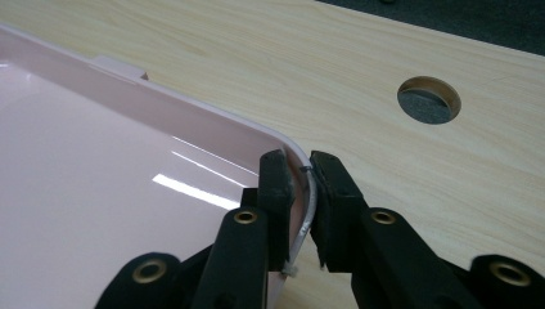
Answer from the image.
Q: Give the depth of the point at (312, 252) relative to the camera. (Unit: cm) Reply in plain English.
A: In this image, the depth of the point at (312, 252) is roughly 18.4 cm.
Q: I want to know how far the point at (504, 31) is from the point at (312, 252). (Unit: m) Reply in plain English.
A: The actual distance between the point at (504, 31) and the point at (312, 252) is close to 1.396 m.
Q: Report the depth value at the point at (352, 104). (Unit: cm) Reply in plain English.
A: Relative to the camera, the point at (352, 104) sits at a depth of 23.6 cm.
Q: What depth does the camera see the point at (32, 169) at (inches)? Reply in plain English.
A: The camera sees the point at (32, 169) at a depth of 7.4 in.
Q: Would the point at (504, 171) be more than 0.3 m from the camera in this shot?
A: No.
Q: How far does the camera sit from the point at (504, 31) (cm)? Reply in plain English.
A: The camera sees the point at (504, 31) at a depth of 110.2 cm.
